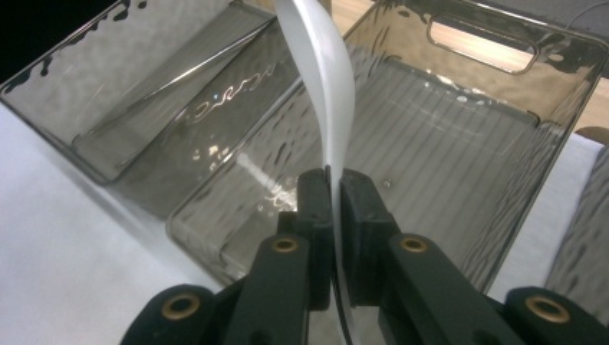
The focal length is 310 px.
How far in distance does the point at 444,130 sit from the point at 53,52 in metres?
0.341

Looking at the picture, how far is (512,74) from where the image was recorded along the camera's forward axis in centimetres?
25.5

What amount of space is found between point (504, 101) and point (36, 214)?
430 millimetres

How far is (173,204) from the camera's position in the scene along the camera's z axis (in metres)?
0.252

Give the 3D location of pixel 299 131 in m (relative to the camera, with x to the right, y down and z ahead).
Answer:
(-0.004, -0.032, 0.248)

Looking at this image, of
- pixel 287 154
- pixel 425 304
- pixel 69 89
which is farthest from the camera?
pixel 69 89

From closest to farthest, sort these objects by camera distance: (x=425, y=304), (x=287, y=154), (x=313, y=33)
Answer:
(x=425, y=304) → (x=313, y=33) → (x=287, y=154)

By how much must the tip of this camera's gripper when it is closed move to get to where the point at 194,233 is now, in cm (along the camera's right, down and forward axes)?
(-7.9, 3.3, 8.7)

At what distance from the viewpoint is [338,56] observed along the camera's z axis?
10.1 centimetres

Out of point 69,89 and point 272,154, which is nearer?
point 272,154

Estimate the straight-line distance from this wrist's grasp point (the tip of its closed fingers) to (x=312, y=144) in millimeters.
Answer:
168

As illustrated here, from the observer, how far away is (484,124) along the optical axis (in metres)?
0.269

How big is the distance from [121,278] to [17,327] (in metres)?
0.080

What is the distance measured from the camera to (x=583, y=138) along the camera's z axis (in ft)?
0.835

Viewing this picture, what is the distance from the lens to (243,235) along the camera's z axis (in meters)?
0.248

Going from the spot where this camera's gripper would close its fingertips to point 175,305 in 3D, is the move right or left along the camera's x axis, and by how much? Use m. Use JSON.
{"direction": "left", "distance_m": 0.032}

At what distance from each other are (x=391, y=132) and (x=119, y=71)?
0.913 feet

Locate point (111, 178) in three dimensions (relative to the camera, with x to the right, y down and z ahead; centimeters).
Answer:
(-12.2, 0.4, 19.6)

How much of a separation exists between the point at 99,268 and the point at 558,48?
1.253ft

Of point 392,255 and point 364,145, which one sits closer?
point 392,255

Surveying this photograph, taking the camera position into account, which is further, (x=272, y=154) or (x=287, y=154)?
(x=287, y=154)

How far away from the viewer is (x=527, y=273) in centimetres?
21.4

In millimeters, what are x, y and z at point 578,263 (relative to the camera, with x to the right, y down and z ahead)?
(164, 55, 186)

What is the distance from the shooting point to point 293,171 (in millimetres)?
269

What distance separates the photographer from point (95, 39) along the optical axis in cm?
28.5

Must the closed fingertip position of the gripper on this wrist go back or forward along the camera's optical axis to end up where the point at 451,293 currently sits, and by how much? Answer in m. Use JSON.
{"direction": "back", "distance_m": 0.058}

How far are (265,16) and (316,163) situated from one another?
210mm
